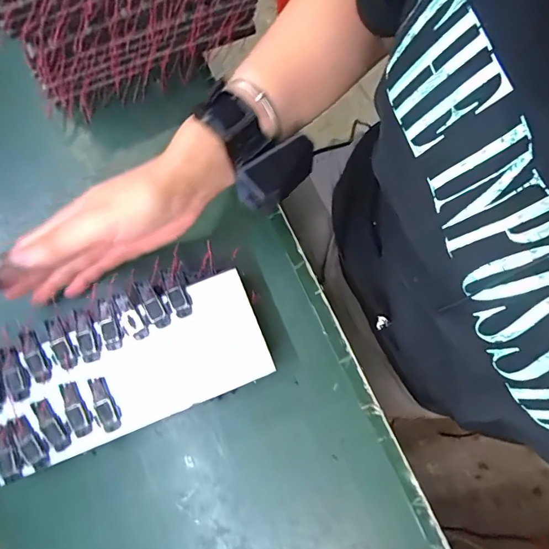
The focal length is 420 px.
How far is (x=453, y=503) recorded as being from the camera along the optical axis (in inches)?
36.43

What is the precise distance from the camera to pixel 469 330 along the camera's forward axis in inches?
9.07

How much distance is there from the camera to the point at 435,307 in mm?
262

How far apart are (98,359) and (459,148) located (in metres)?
0.27

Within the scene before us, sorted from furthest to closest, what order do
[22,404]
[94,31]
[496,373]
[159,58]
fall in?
[159,58] > [94,31] > [22,404] > [496,373]

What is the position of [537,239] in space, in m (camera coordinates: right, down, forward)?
(0.122, -0.016, 0.193)

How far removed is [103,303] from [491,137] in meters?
0.27

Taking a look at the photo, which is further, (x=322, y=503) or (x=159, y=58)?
(x=159, y=58)

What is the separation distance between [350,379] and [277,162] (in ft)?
0.57

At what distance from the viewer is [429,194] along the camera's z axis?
0.793 feet

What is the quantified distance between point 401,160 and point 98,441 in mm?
272

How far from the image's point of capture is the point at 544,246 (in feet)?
0.62

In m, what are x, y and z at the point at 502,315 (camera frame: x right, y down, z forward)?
(0.114, 0.020, 0.208)

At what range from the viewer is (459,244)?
0.23 metres

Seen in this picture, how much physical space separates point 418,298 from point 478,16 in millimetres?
166

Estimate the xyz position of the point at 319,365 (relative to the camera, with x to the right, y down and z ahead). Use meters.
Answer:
(0.036, 0.073, 0.331)

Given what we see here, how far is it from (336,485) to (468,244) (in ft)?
0.67

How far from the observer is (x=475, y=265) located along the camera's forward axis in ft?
0.72

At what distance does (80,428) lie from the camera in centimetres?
28.4

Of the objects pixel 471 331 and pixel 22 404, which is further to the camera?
pixel 22 404

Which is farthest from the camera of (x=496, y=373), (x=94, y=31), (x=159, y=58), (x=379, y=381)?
(x=379, y=381)

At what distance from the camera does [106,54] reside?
357mm
